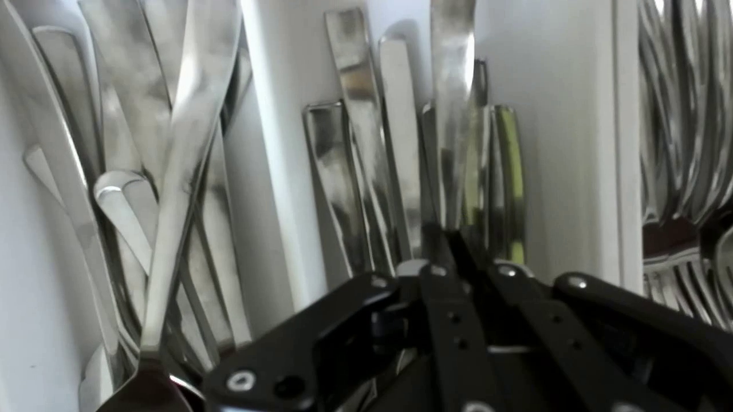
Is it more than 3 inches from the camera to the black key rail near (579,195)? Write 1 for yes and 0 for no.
Can't see any black key rail
The spoon near (452,86) is how far from the camera, in inches? Number only.
7
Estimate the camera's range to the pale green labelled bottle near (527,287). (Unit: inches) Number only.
Not in view
What's the camera's distance to pixel (587,152), in inches? Number only.
6
Quick one: pixel (633,221) nearer the lens than pixel (583,363)? Write 1 for yes and 0 for no.
0
